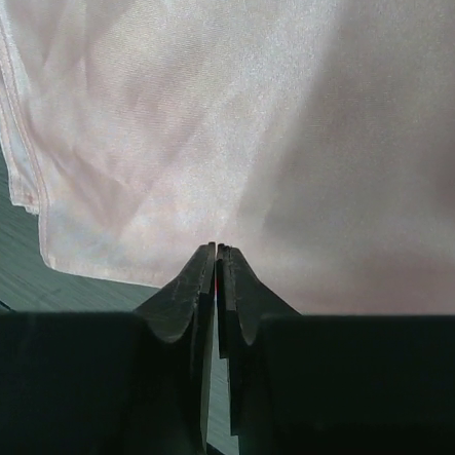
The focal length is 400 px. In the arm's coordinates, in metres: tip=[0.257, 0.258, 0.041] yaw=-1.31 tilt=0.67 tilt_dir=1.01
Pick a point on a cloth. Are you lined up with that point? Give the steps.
Cloth: pixel (340, 120)
Going straight down, the gripper lands at: (249, 227)
Offset right in the picture ≈ 0.033 m
Offset up in the picture ≈ 0.048 m
Picture right, in the arm's axes = (cos(yaw), sin(yaw)) = (cos(-1.31), sin(-1.31)) = (0.258, -0.966)
Picture up, in the arm's axes = (-sin(yaw), cos(yaw)) = (0.966, 0.258)
Move = offset right * picture right + offset up * picture up = 0.033 * (0.258, -0.966) + 0.048 * (0.966, 0.258) = (0.055, -0.019) m
Target = tip + move = (0.257, 0.258) + (0.055, -0.019) = (0.312, 0.239) m
Distance to move = sqrt(0.055^2 + (-0.019)^2) = 0.058 m
Lined up (within 0.02 m)? 0.058 >= 0.02, so no
